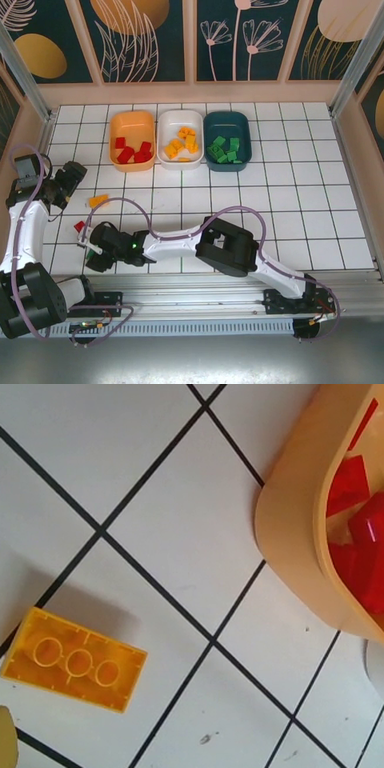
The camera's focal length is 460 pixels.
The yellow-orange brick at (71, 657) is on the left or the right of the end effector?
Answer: left
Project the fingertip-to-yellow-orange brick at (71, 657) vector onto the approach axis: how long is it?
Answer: 9.9 centimetres
